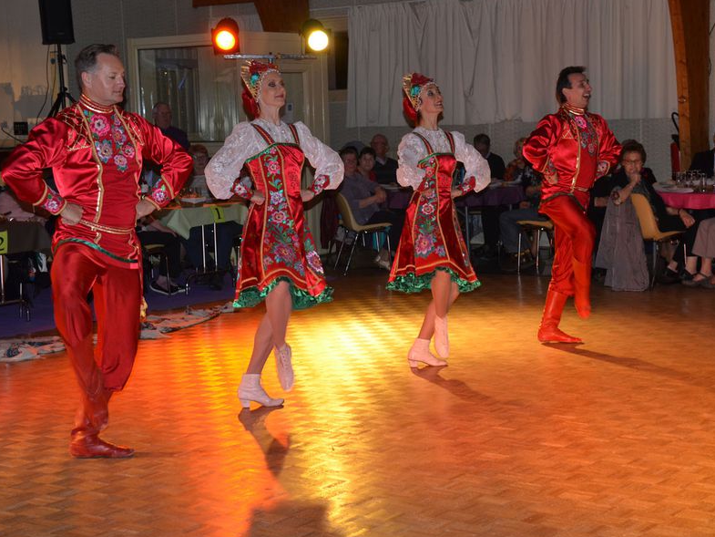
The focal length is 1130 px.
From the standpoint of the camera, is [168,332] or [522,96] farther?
[522,96]

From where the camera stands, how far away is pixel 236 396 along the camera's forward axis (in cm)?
584

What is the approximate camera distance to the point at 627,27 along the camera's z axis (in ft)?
37.7

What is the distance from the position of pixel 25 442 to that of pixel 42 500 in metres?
0.89

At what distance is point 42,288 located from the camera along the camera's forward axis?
32.5ft

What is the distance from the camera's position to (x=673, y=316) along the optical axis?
7725mm

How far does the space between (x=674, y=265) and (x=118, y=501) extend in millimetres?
6371

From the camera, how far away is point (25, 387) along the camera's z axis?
6.20 meters

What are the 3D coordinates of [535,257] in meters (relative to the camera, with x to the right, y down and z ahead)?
(1.70, -0.10, 10.81)

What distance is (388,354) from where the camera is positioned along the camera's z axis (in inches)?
266

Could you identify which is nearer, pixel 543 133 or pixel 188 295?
pixel 543 133

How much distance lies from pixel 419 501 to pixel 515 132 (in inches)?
348

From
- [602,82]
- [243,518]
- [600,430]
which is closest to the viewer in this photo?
[243,518]

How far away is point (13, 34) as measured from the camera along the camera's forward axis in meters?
12.8

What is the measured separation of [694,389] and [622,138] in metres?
6.56

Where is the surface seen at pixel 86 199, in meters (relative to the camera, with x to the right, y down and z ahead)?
(-1.09, -0.28, 4.58)

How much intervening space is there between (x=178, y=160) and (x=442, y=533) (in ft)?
6.85

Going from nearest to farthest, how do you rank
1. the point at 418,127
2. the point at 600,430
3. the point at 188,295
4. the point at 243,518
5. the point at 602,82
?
1. the point at 243,518
2. the point at 600,430
3. the point at 418,127
4. the point at 188,295
5. the point at 602,82

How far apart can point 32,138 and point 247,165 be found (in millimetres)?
1086

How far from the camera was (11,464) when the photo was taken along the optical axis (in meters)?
4.70

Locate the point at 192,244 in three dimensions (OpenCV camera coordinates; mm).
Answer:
(-1458, -210, 10050)

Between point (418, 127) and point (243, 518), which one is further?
point (418, 127)

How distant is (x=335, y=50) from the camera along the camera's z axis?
1387 cm
